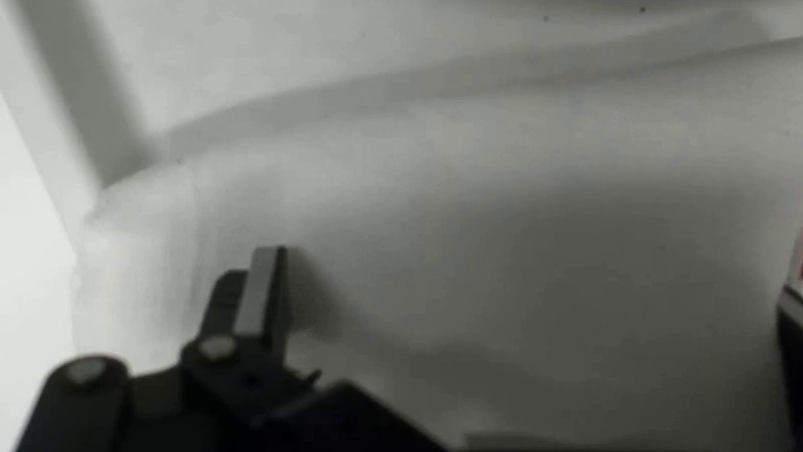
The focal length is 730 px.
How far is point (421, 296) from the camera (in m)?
0.159
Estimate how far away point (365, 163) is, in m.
0.157
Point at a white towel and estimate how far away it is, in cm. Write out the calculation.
Pixel: (539, 230)
Edge pixels: (96, 210), (793, 252)
Size in the image = √((793 − 96)² + (252 − 210)²) = 698 px
Actual size ≈ 14.8 cm
Depth = focal length × actual size ÷ size in the image = 730 × 14.8 ÷ 698 = 15.5 cm
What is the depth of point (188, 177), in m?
0.165
